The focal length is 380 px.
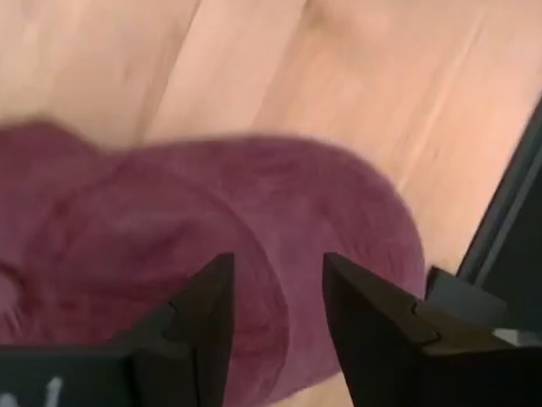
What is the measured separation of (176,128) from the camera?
7.84 inches

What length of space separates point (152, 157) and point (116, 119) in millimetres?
26

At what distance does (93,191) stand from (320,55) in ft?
0.47

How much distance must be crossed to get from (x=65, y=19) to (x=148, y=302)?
0.474 ft

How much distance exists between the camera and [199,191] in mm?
201

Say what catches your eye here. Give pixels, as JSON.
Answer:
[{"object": "maroon cap", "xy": [185, 238]}]

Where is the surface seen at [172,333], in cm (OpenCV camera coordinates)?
(-1.6, 2.1, 6.2)

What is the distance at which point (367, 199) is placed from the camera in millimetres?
243

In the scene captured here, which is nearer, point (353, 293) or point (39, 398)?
point (39, 398)

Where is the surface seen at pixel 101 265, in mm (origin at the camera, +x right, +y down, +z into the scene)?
(-84, 31, 182)

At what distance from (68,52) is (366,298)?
0.18m

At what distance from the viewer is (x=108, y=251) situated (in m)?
0.18

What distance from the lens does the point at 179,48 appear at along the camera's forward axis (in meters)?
0.19

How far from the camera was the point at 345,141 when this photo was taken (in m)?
0.23

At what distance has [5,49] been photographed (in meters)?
0.17

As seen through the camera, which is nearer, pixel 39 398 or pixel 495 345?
pixel 39 398

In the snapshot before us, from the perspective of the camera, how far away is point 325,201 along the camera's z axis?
23.2cm

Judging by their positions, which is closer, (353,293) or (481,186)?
(353,293)
